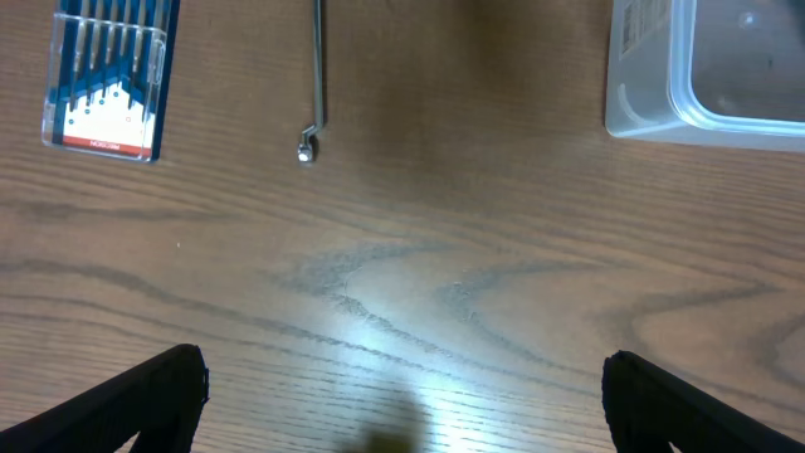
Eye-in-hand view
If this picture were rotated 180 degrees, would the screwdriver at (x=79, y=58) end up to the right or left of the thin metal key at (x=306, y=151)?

right

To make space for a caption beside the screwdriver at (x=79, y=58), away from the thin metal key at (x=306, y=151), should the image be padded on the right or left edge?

left

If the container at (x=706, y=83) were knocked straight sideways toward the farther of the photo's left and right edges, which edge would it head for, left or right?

left

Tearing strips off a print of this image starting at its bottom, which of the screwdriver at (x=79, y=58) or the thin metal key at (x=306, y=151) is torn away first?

the thin metal key

